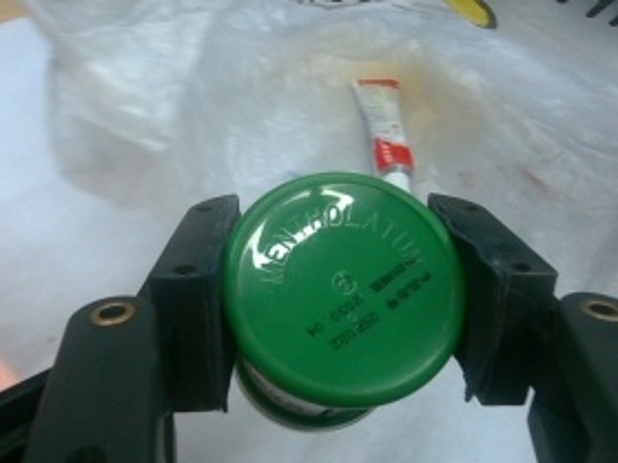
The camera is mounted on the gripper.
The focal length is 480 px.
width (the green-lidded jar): 3.4 centimetres
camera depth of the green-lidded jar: 6.8 centimetres
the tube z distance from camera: 32.7 centimetres
